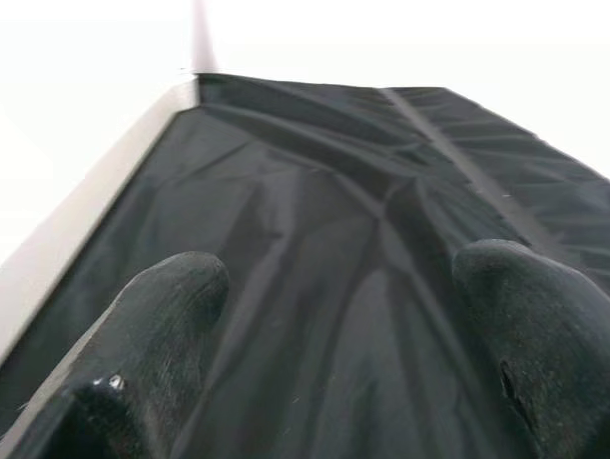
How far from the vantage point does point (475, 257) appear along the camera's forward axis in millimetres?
91

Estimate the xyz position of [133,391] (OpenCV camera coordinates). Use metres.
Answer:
(-0.025, 0.024, 0.060)

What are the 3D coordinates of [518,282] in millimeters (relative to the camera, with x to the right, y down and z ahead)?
(42, 10, 78)

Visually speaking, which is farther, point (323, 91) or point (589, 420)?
point (323, 91)

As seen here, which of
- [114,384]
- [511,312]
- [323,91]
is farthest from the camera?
[323,91]

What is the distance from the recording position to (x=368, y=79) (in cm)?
51.8

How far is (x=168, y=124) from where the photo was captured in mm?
388

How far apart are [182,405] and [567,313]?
7.1cm

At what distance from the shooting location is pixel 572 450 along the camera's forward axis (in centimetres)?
6.5

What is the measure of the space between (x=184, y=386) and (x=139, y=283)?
0.022m

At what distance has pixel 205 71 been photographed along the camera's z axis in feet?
1.675

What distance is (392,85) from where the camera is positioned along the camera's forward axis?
520mm

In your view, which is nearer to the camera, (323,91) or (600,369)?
(600,369)

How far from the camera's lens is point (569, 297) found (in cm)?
6.7

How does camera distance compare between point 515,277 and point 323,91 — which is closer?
point 515,277

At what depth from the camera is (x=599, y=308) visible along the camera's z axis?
6.5 cm

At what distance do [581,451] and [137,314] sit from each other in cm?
7.5

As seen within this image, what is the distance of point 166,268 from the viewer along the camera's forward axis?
0.281 feet

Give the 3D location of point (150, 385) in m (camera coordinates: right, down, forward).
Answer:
(-0.024, 0.024, 0.063)

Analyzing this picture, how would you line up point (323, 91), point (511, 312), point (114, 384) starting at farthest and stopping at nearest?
point (323, 91) > point (511, 312) > point (114, 384)

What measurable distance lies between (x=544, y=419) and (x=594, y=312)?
2.1cm
